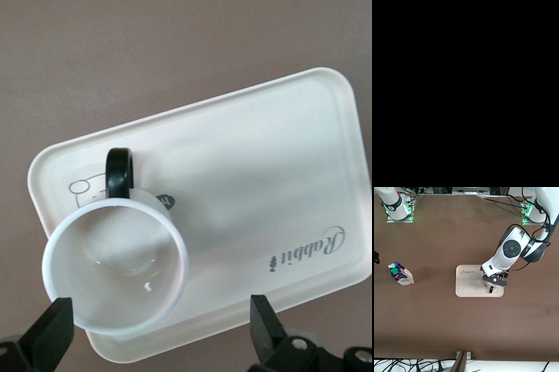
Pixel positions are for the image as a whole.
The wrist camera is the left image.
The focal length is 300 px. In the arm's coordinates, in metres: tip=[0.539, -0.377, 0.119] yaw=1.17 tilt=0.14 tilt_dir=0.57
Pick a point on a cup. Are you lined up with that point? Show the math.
Cup: at (116, 267)
Spot straight below the gripper: (156, 233)
Error right in the image ~ -0.039 m
Error up in the image ~ -0.031 m
Image right, in the arm's axes = (cos(yaw), sin(yaw)) = (cos(1.17), sin(1.17)) = (0.390, 0.921)
Image up, in the arm's axes = (-sin(yaw), cos(yaw)) = (-0.921, 0.390)
Move = error right * image right + error up * image up = -0.039 * (0.390, 0.921) + (-0.031) * (-0.921, 0.390) = (0.013, -0.048) m
Goal = tip + move = (0.539, -0.377) + (0.013, -0.048) = (0.552, -0.425) m
Length of the move = sqrt(0.013**2 + (-0.048)**2) = 0.050 m
Lined up (within 0.02 m)? 0.050 >= 0.02, so no
